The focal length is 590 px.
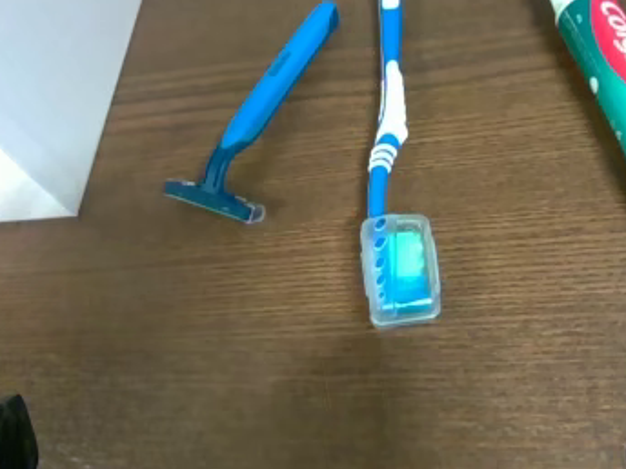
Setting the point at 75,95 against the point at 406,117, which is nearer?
the point at 406,117

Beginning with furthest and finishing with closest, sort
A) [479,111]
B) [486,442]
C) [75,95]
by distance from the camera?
1. [75,95]
2. [479,111]
3. [486,442]

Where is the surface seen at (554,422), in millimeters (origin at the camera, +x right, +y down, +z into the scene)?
(69, 54, 170)

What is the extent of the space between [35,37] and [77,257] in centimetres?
8.9

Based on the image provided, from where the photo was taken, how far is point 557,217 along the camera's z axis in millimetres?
200

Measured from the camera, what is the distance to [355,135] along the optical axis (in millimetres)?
237

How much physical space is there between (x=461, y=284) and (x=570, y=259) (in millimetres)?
36

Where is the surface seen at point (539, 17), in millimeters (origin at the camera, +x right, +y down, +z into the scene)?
(96, -92, 244)

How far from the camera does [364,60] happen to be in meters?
0.256

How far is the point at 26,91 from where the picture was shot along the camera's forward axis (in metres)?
0.225

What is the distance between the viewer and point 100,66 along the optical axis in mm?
275

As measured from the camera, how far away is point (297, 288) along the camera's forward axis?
0.692 feet

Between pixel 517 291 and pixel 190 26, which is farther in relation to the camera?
pixel 190 26

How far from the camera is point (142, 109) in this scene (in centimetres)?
27.4

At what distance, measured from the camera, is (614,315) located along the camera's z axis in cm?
18.0

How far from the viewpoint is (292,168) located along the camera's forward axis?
23.7 centimetres

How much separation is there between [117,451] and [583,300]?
0.158 metres

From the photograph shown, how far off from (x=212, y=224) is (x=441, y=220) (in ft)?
0.290

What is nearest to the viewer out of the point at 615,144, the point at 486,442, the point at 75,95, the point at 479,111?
the point at 486,442

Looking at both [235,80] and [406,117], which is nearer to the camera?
[406,117]

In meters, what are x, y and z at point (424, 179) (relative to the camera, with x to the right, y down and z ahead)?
(0.042, -0.021, 0.219)

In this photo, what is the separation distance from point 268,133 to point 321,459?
13.1cm

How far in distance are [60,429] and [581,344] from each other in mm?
174
